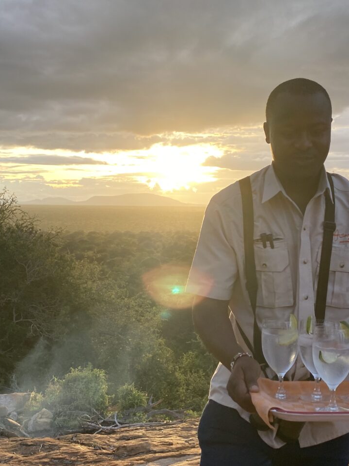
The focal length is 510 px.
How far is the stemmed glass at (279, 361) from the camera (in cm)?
190.3
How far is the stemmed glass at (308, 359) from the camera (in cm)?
193.5
